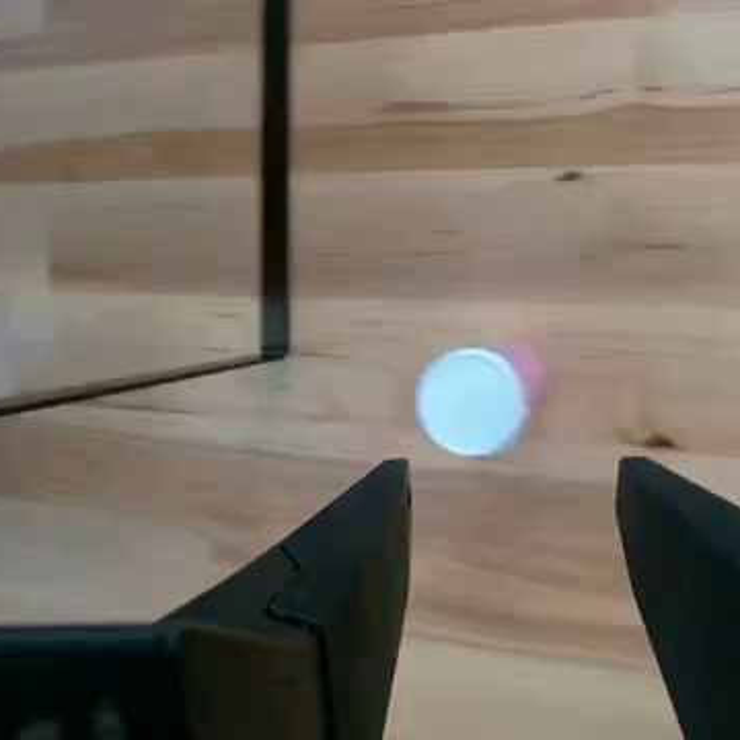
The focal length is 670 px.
Side to side, the width of the white cap is about 0.03 m.
The distance between the camera and the white cap comes out to 0.17 m.
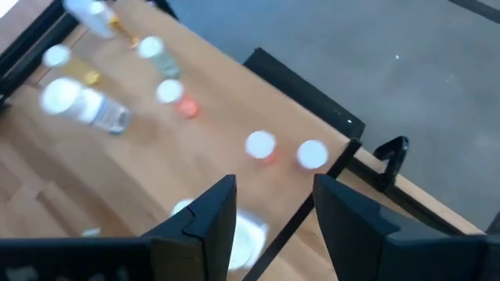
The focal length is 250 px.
Side to side, the width of the white translucent bottle located at (72,101) is about 0.04 m.
The distance between the camera and the white cap located at (313,151) comes out to 0.24 m.
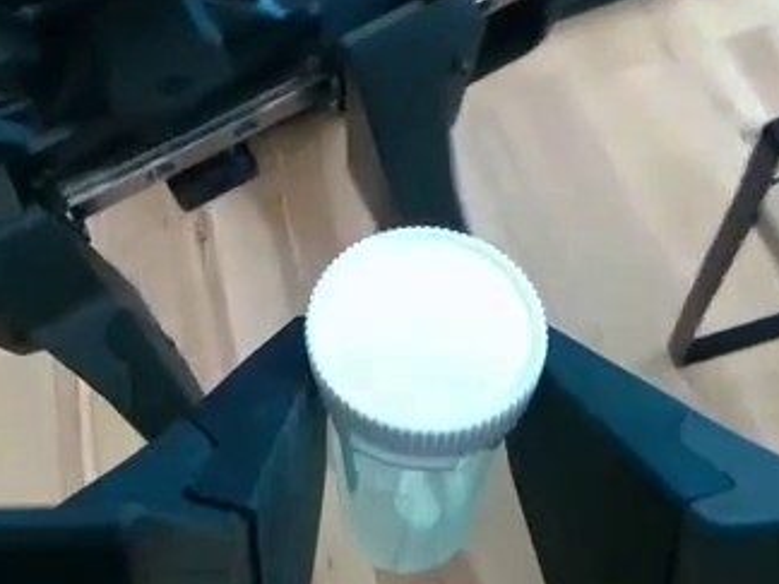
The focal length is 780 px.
The distance between the camera and the white cap comes out to 0.09 m.
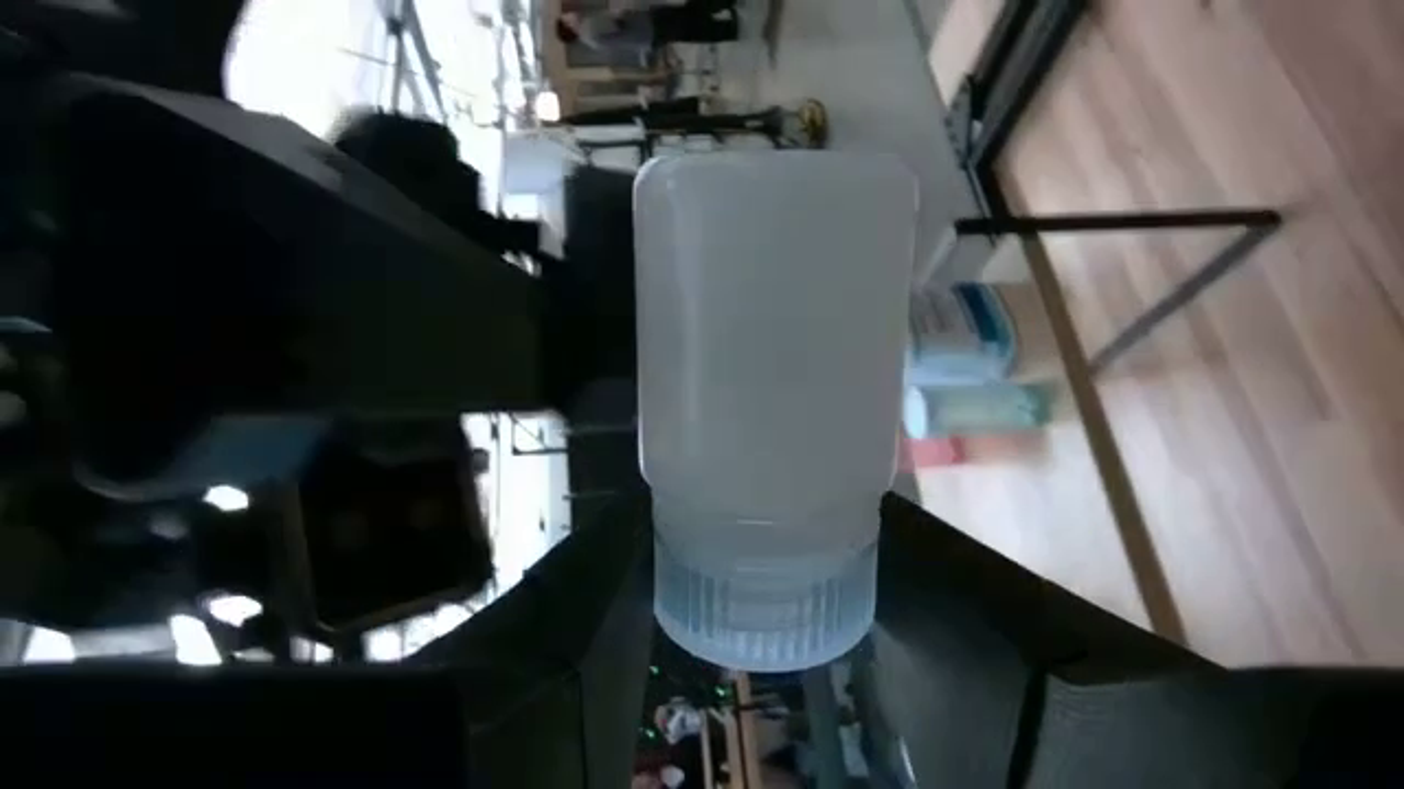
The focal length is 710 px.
The distance between the camera and the white translucent bottle comes out to 0.08 m.
